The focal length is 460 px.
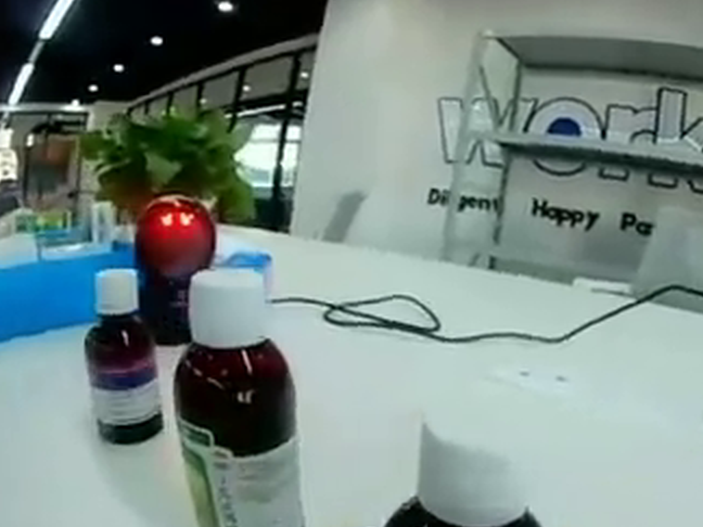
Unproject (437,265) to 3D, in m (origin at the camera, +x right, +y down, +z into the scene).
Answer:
(0.193, 0.005, 1.025)

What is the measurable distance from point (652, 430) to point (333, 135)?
3.144m

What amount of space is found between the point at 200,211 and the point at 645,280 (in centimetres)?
154.2

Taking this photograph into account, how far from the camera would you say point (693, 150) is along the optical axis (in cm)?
187.4

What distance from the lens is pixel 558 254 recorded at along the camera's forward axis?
7.789 feet

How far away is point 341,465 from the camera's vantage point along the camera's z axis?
0.245 m

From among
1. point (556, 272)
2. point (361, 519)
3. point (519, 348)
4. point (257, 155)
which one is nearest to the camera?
point (361, 519)

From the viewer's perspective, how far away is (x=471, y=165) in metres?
2.649

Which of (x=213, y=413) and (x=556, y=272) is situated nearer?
(x=213, y=413)

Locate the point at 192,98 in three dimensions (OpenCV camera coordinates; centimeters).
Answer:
(-216.1, -211.5, 546.7)

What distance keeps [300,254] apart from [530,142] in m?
1.599

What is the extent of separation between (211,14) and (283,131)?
1.569 metres

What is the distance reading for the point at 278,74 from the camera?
14.422 feet

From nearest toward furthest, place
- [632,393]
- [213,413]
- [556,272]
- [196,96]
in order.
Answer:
1. [213,413]
2. [632,393]
3. [556,272]
4. [196,96]

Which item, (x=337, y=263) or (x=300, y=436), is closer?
(x=300, y=436)

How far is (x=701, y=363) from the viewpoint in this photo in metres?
0.418

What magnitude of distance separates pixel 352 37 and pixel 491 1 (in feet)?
3.323

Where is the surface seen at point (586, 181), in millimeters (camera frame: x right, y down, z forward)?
(1255, -483, 2256)

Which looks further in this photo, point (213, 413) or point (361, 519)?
point (361, 519)

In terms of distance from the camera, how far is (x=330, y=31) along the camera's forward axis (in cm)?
324.3

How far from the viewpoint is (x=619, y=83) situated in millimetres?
2108

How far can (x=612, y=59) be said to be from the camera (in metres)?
1.977

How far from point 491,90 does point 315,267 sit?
7.031 ft
